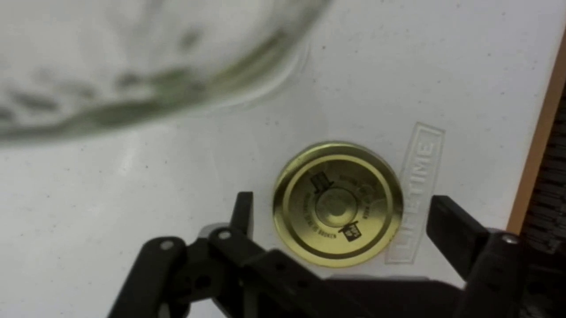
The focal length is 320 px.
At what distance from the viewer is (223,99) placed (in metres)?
0.17

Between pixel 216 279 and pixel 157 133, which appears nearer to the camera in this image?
pixel 216 279

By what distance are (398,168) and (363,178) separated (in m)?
0.02

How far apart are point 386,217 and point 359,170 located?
0.04 m

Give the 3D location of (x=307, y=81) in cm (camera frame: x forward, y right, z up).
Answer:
(16.2, 1.2, 3.9)

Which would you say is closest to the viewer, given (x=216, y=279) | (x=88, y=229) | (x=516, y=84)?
(x=216, y=279)

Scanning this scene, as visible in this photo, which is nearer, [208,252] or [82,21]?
[208,252]

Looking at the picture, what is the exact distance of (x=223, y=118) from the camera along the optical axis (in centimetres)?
16.7

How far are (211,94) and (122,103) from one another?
46mm

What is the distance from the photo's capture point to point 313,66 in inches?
6.32

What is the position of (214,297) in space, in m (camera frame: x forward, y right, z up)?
(0.084, -0.018, -0.035)

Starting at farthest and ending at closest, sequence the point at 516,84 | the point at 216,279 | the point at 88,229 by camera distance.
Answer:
the point at 88,229 > the point at 516,84 > the point at 216,279

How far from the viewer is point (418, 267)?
8.8 cm

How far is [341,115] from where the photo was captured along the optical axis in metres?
0.17

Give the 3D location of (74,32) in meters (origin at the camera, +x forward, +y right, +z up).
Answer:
(0.162, -0.104, 0.064)

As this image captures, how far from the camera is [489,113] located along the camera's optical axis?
162 millimetres

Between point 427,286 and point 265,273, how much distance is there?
0.04 metres

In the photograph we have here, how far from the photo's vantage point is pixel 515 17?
0.15 metres

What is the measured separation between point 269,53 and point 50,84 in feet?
0.37

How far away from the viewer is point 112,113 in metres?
0.17

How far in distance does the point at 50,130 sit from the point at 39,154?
0.01 metres

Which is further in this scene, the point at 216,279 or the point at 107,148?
the point at 107,148

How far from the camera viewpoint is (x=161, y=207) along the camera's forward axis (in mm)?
178
